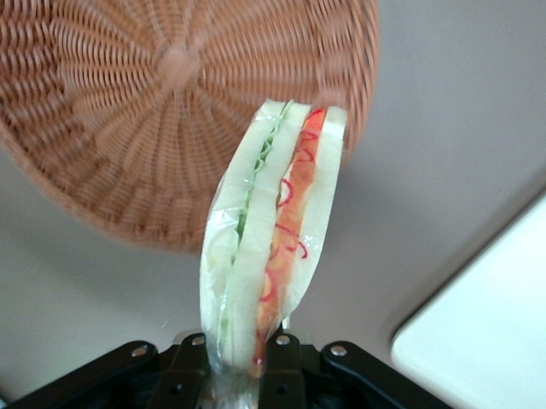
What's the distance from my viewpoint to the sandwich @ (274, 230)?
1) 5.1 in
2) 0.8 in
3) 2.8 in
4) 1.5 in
1) 5.1 in
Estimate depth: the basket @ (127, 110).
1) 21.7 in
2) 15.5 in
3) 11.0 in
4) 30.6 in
3) 11.0 in
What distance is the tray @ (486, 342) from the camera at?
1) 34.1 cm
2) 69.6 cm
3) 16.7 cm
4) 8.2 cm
1) 34.1 cm
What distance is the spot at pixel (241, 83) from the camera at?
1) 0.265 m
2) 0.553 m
1) 0.265 m
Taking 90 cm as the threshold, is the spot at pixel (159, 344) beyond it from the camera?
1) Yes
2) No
2) No
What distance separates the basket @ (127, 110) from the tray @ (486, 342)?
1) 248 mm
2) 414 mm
2) 414 mm
